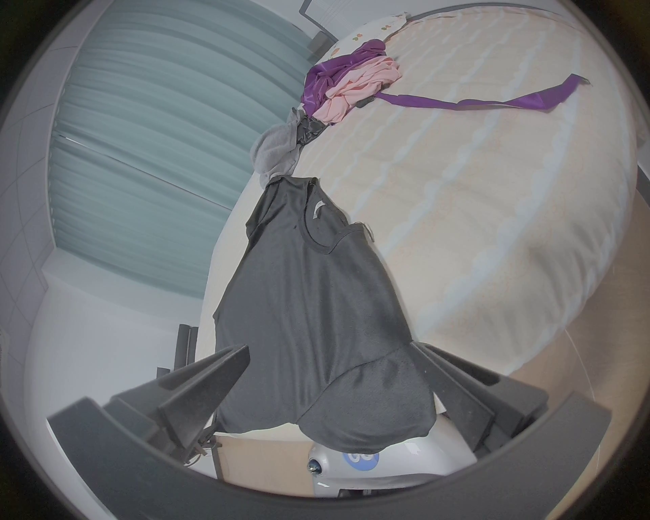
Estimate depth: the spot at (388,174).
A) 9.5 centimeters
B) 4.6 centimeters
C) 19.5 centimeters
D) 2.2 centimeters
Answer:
C
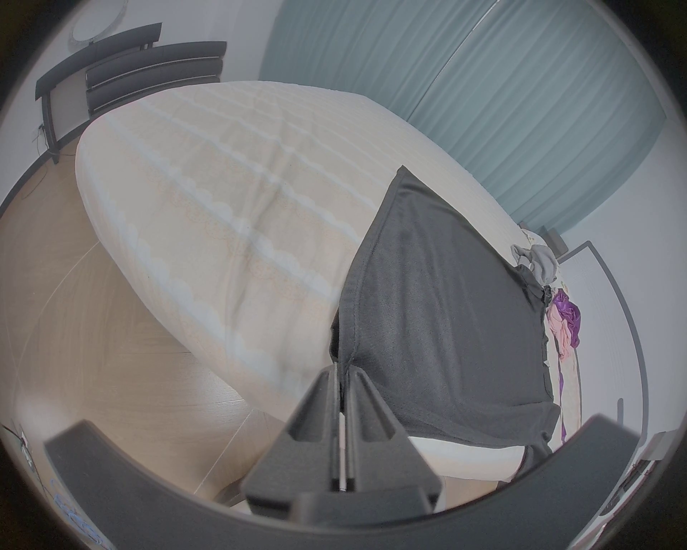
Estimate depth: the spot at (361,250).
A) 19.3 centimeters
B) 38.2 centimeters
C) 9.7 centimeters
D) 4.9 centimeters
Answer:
A
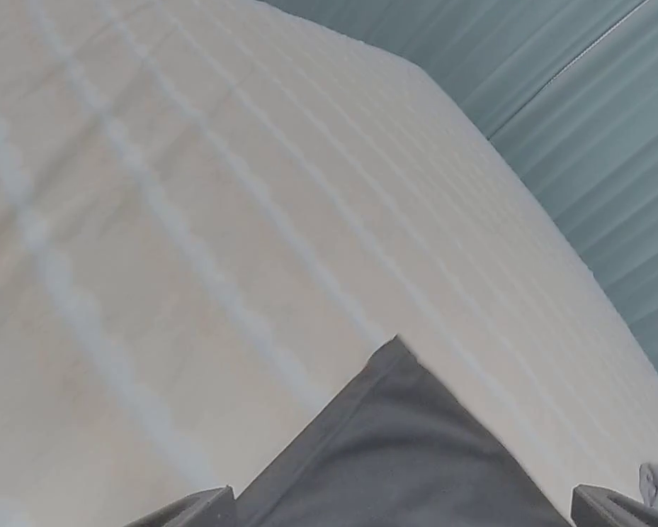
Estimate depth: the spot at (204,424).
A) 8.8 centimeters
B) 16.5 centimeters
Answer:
B
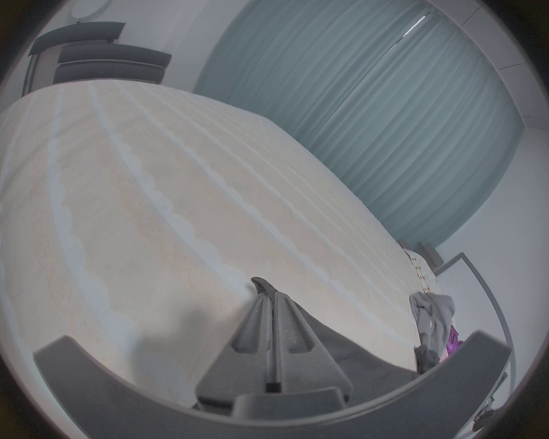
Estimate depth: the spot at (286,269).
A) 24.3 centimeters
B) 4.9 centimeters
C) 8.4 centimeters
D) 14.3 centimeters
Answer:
D
